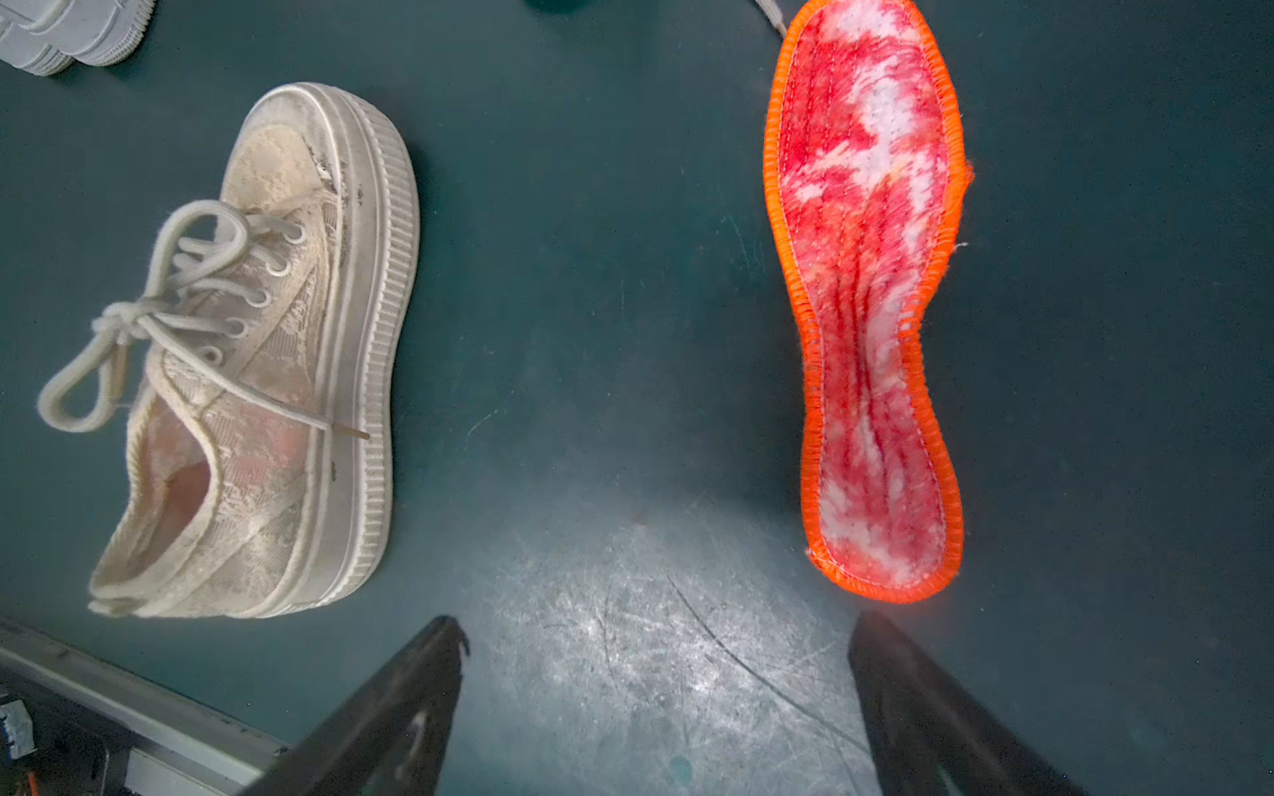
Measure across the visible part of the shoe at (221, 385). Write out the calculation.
Actual span ≈ 22.8 cm
Edges: (197, 616), (250, 112)
Span in the image = √((250 − 197)² + (616 − 112)²) = 507 px
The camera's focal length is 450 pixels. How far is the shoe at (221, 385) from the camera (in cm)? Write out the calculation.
Distance = focal length × actual span / span in the image = 450 × 22.8 / 507 = 20.2 cm
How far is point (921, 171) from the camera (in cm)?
17.7
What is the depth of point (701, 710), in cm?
19.2
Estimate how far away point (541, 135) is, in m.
0.240
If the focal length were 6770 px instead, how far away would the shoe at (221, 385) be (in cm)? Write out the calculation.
Distance = focal length × actual span / span in the image = 6770 × 22.8 / 507 = 304.4 cm
